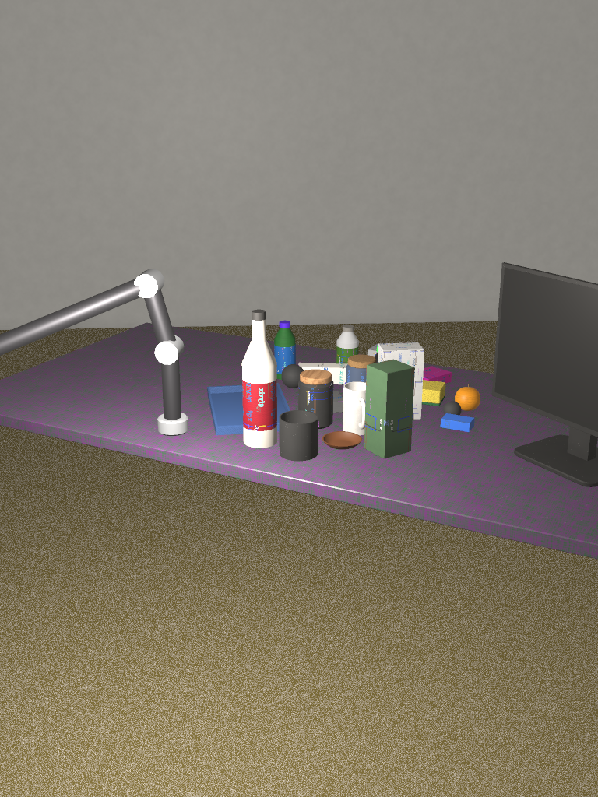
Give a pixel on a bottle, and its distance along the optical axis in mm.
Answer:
[284,347], 2428 mm

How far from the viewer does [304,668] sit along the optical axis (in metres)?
2.430

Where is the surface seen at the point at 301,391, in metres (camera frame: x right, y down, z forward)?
(0.006, -0.015, 2.104)

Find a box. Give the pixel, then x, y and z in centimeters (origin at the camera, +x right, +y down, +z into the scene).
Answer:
[457,423], at (36.6, 5.7, 211.2)

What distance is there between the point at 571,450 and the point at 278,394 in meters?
0.752

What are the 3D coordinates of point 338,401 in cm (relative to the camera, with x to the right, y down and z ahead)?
(9.6, 0.7, 222.2)

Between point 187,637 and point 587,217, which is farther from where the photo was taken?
point 587,217

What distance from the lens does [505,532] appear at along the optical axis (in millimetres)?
1687

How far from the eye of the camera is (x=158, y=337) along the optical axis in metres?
2.019

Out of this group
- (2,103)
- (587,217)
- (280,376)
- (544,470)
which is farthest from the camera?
(587,217)

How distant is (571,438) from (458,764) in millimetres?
797

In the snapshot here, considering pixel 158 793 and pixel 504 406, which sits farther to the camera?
pixel 504 406

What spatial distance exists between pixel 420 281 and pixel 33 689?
153.26 inches

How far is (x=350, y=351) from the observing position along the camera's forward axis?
2460 millimetres

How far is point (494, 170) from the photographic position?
5.450 meters

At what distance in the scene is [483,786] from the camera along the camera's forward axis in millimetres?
2031

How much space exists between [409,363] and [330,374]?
190 mm

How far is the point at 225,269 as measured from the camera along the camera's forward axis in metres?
5.533

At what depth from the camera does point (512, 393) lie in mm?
2063
